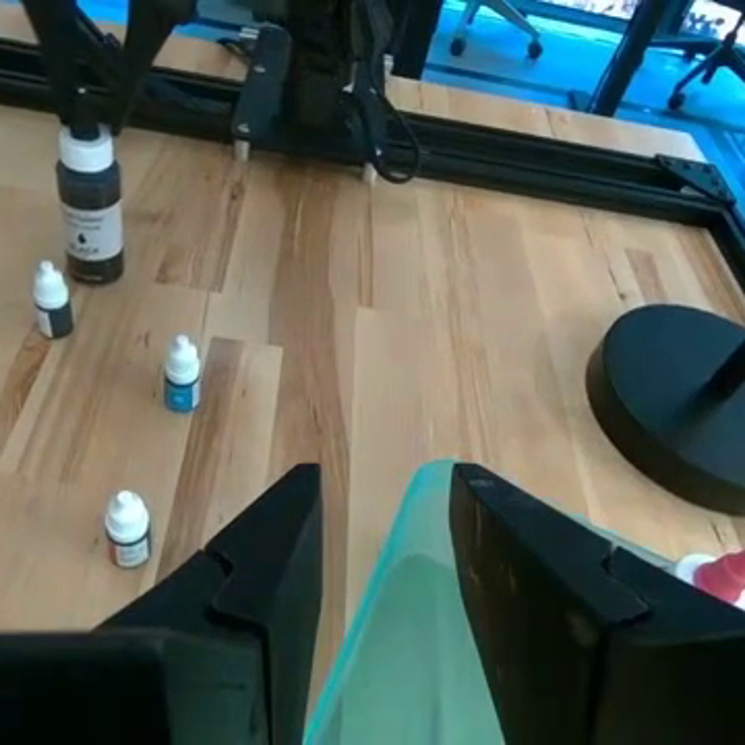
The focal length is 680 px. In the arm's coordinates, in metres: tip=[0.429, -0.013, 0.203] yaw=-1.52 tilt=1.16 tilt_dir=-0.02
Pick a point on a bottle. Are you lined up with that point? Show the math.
Bottle: at (87, 205)
Spot straight below the gripper: below the picture
Gap right in the picture ≈ -0.130 m
Gap up in the picture ≈ 0.277 m
Picture right, in the arm's axes = (cos(yaw), sin(yaw)) = (cos(-1.52), sin(-1.52)) = (0.051, -0.999)
Picture up, in the arm's axes = (-sin(yaw), cos(yaw)) = (0.999, 0.051)
Move = gap right × picture right + gap up × picture up = -0.130 × (0.051, -0.999) + 0.277 × (0.999, 0.051) = (0.270, 0.144) m
Target = tip + move = (0.429, -0.013) + (0.270, 0.144) = (0.699, 0.131) m
Distance to move = √(0.270² + 0.144²) = 0.306 m
Lined up (within 0.02 m)? 0.306 ≥ 0.02, so no
